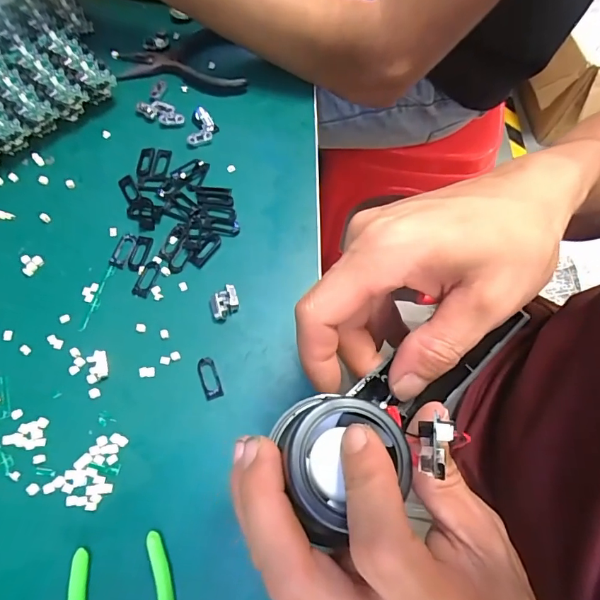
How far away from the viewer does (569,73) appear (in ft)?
3.462

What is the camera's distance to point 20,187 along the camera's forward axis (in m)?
0.347

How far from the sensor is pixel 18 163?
0.356 m

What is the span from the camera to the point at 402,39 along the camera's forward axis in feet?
1.143

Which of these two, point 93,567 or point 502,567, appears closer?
point 502,567

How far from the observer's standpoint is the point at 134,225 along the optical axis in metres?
0.336

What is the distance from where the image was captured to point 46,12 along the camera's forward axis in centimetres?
41.1

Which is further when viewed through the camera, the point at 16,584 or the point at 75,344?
the point at 75,344

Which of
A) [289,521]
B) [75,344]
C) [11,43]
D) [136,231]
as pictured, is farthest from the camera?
[11,43]

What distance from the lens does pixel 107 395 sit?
288 mm

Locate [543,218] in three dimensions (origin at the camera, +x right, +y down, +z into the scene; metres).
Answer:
(0.104, -0.035, 0.186)

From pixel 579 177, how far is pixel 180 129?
30.2cm

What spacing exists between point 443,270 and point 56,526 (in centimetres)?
26.3

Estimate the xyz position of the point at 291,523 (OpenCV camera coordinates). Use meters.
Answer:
(-0.003, 0.079, 0.154)

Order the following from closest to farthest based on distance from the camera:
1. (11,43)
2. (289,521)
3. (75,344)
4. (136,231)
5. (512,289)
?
(289,521) < (512,289) < (75,344) < (136,231) < (11,43)

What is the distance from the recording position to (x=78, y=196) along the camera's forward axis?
0.346m

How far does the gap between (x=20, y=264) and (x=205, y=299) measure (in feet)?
0.459

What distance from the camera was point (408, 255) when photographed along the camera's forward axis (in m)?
0.177

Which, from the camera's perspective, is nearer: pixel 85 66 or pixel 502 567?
pixel 502 567

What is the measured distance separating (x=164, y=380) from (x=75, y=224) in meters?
0.147

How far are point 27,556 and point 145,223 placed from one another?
8.99 inches

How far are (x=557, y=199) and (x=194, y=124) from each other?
29.3 centimetres

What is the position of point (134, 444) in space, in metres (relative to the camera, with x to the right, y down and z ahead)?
(-0.106, 0.093, 0.278)
